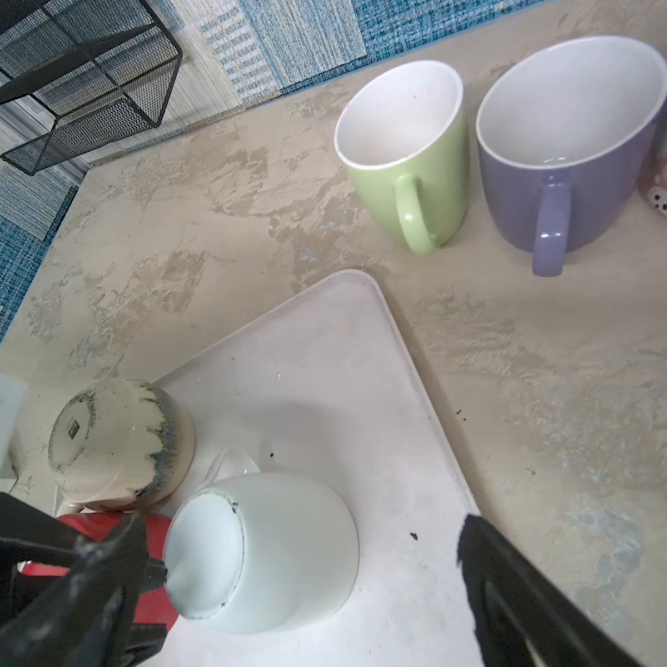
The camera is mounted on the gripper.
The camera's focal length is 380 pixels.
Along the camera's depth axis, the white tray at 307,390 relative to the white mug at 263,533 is farther.
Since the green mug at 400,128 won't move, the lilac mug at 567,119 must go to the left in the image to meet it.
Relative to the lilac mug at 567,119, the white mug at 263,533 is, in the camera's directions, 0.19 meters to the left, 0.22 meters down and 0.07 meters back.
